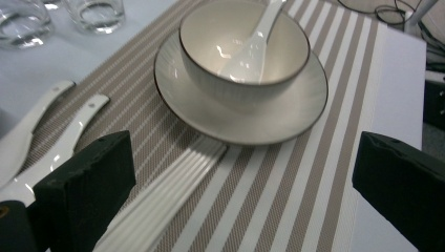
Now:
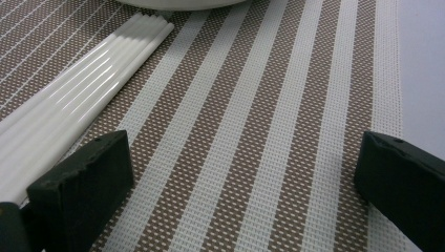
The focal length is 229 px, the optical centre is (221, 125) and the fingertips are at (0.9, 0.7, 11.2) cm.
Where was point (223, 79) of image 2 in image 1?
[253, 191]
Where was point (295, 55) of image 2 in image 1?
[298, 179]
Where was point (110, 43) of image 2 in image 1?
[188, 156]
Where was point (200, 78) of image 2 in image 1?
[240, 189]
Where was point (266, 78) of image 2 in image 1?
[278, 193]
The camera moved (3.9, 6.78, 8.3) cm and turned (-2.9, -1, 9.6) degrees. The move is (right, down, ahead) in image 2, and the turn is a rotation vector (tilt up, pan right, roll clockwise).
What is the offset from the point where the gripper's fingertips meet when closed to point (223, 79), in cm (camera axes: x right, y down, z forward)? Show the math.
In image 1: (253, 191)
Lens distortion: small
With the camera's turn undone = (253, 191) rotated by (2.9, 1, -9.6) degrees = (266, 172)
Disparity in y = 172 − 79 = 93 px
Pixels from centre = 172 − 125 = 47 px
Depth = (focal length × move down − pixels from centre × move ahead) ÷ disparity = (229 × 6.78 − 47 × 8.3) ÷ 93 = (1552.62 − 390.1) ÷ 93 = 1162.52 ÷ 93 = 12.5 cm
Right of the camera = (x − centre x) × depth ÷ focal length = (223 − 221) × 12.5 ÷ 229 = 0.1 cm
Down from the camera = (y − centre y) × depth ÷ focal length = (79 − 125) × 12.5 ÷ 229 = -2.5 cm
Offset = (right, down, depth) − fingertips = (0.1, -2.5, 12.5) − (0.9, 0.7, 11.2) = (-0.8, -3.2, 1.3) cm
If I closed now, would that point be between the fingertips? no
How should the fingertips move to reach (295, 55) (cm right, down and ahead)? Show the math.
In image 1: (298, 179)
Lens distortion: small
With the camera's turn undone = (298, 179) rotated by (2.9, 1, -9.6) degrees = (309, 153)
Disparity in y = 153 − 55 = 98 px
Pixels from centre = 153 − 125 = 28 px
Depth = (focal length × move down − pixels from centre × move ahead) ÷ disparity = (229 × 6.78 − 28 × 8.3) ÷ 98 = (1552.62 − 232.4) ÷ 98 = 1320.22 ÷ 98 = 13.5 cm
Right of the camera = (x − centre x) × depth ÷ focal length = (295 − 221) × 13.5 ÷ 229 = 4.4 cm
Down from the camera = (y − centre y) × depth ÷ focal length = (55 − 125) × 13.5 ÷ 229 = -4.1 cm
Offset = (right, down, depth) − fingertips = (4.4, -4.1, 13.5) − (0.9, 0.7, 11.2) = (3.5, -4.8, 2.3) cm
If I closed now, would that point be between the fingertips? no
